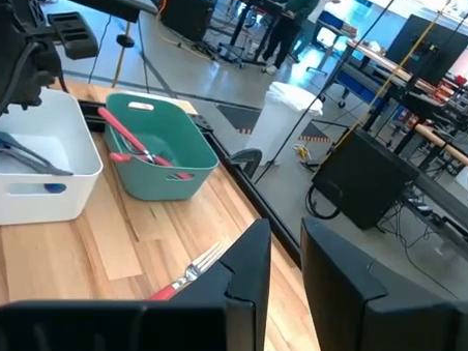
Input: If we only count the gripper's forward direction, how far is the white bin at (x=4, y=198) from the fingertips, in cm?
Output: 21.6 centimetres
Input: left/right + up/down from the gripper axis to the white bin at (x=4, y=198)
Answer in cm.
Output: left 27.1 centimetres / down 9.0 centimetres
